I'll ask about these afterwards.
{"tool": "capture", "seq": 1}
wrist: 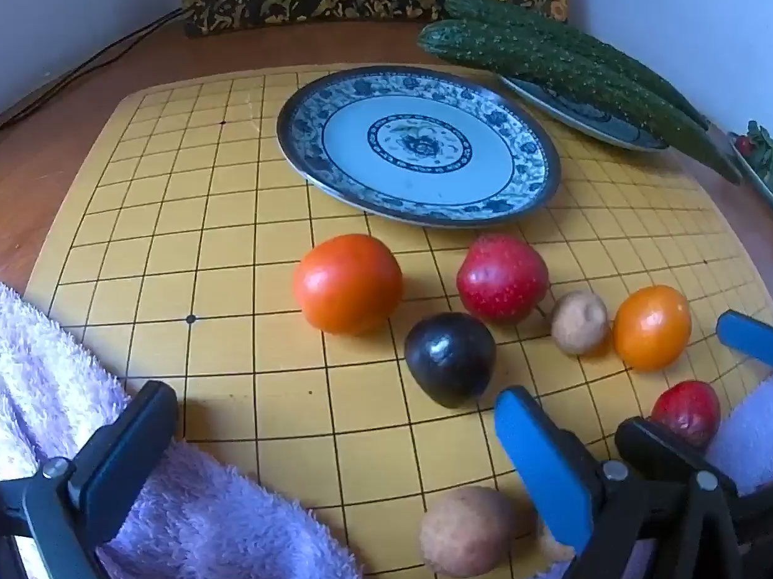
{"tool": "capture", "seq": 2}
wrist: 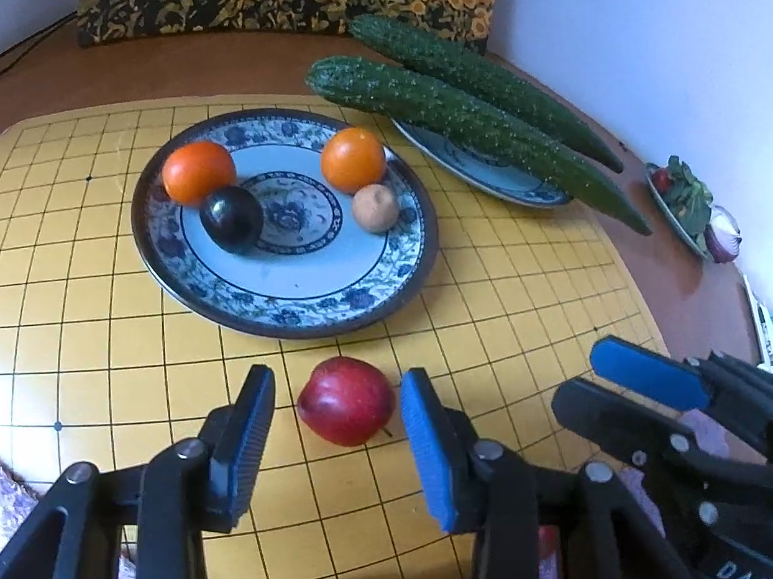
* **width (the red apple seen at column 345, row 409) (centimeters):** 3.0
